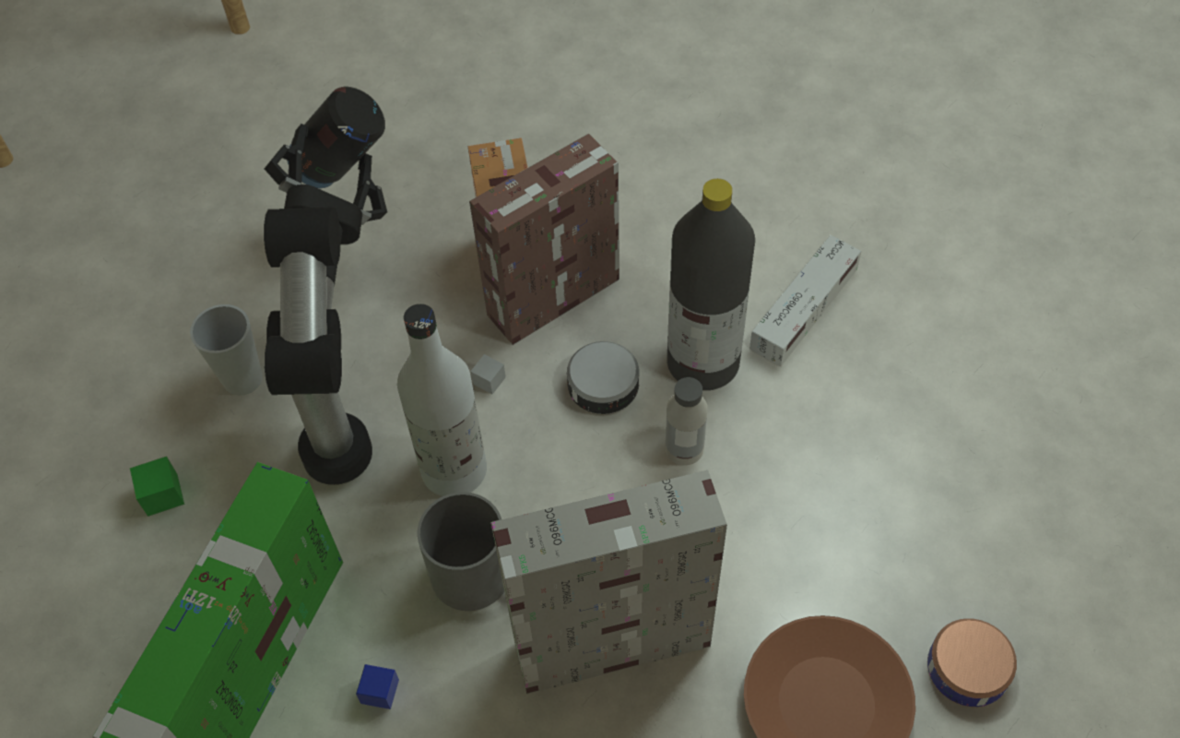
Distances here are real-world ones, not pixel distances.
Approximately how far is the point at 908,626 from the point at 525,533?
0.48 metres

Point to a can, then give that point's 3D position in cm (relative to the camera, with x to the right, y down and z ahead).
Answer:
[603,377], at (1.6, 1.0, 154.7)

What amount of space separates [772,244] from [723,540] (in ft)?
1.99

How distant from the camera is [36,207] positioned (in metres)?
1.76

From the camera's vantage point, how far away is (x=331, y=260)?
4.507ft

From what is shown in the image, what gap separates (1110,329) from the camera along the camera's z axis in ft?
5.28

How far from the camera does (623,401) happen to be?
60.88 inches

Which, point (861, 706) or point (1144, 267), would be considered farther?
point (1144, 267)

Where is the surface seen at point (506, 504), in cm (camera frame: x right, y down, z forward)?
(-9.4, 15.2, 150.0)

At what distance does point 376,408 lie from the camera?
5.164 ft

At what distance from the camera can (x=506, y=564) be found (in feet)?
3.76

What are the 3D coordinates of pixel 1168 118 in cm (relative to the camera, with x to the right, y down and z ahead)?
(77.8, -33.7, 179.1)

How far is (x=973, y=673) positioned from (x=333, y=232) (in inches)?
31.26

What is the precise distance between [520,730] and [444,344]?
488mm

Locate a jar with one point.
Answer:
(339, 136)

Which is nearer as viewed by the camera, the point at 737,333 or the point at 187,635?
the point at 187,635

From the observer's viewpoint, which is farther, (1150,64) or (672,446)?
(1150,64)

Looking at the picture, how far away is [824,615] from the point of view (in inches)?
54.80

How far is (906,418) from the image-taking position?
154.8cm
